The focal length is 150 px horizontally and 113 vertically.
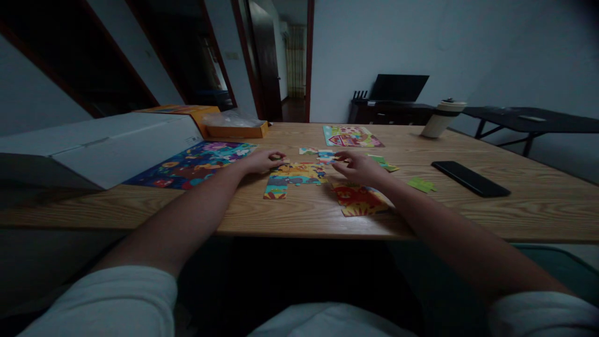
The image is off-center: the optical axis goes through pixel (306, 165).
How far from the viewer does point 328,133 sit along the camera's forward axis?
2.351 ft

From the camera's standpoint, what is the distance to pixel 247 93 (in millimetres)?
2315

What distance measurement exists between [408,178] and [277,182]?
0.362 metres

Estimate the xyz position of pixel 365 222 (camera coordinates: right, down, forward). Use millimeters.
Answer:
(113, 145, 285)

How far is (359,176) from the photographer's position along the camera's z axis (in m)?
0.294

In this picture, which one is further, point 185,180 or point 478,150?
point 478,150

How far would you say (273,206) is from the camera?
0.312 m

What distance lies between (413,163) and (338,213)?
360 millimetres

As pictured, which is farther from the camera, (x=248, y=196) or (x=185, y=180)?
(x=185, y=180)

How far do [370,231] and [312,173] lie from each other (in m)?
0.224

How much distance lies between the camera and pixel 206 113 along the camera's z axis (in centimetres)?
58.9

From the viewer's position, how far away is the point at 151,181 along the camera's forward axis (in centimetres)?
37.6

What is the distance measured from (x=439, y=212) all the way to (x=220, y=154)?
0.590m

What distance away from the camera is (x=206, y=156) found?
0.484 metres

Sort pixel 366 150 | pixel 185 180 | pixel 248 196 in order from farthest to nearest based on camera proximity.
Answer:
pixel 366 150
pixel 185 180
pixel 248 196

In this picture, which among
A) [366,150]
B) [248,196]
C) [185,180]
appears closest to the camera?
[248,196]

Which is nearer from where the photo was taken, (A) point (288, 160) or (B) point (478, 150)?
(A) point (288, 160)

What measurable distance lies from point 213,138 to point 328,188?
1.895 feet

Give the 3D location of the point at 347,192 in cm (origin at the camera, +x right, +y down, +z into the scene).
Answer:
(9.6, 8.5, 35.3)

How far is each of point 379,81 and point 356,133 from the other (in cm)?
228.1

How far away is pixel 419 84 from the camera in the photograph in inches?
85.59

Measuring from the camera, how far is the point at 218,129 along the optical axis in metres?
0.610

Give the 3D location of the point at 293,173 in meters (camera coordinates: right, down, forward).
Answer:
(-0.037, 0.030, 0.414)
